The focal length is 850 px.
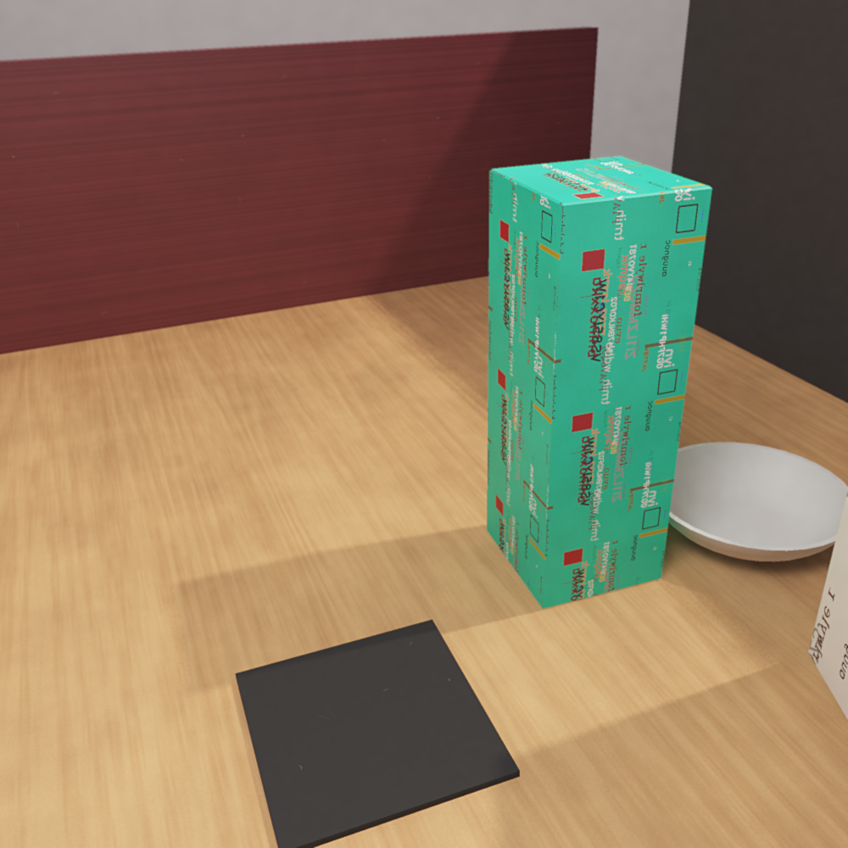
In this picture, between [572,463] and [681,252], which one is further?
[572,463]

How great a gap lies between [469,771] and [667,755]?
8.2cm

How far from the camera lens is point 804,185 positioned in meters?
0.782

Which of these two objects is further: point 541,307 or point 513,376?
point 513,376

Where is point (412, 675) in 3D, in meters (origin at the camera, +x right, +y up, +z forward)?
(-0.005, -0.114, 0.387)

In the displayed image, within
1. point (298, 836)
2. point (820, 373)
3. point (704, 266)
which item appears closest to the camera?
point (298, 836)

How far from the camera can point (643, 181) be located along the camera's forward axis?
363 millimetres

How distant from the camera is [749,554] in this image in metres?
0.433

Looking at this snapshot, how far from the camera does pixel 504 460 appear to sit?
1.454 ft

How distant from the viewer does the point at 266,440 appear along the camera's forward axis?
23.35 inches

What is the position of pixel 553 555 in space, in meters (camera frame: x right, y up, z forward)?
(0.063, -0.064, 0.414)

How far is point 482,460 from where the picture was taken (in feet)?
1.839

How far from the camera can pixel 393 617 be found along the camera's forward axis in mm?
427

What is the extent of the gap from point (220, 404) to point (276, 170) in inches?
9.71

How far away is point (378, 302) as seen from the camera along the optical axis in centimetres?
83.5

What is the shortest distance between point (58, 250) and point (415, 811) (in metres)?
0.584

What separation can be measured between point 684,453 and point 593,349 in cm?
17.6
